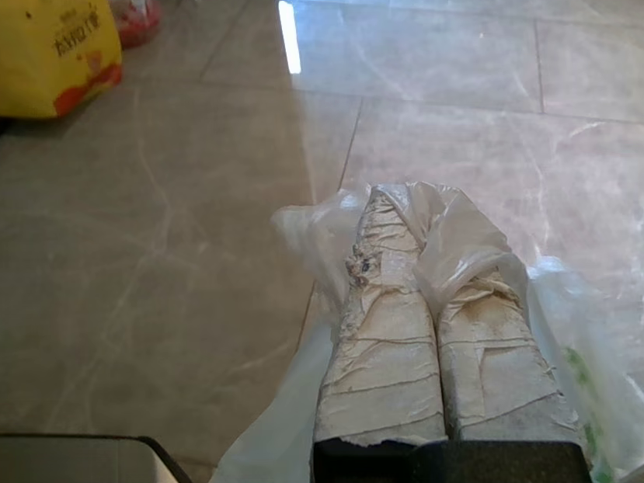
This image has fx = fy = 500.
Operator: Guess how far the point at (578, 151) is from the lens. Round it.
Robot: 103 cm
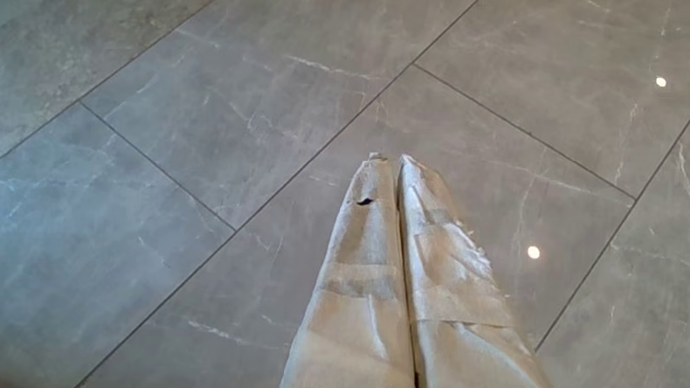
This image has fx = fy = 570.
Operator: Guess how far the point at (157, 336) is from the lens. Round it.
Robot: 73 cm
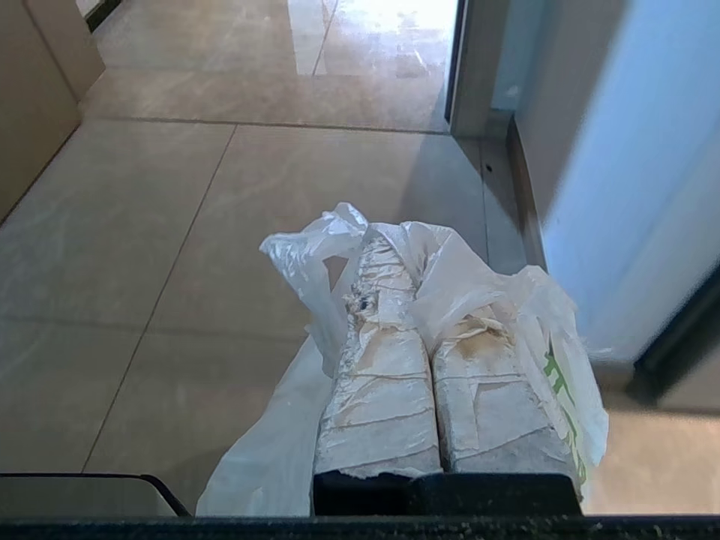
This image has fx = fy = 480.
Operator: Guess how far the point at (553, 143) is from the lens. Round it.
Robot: 87 cm
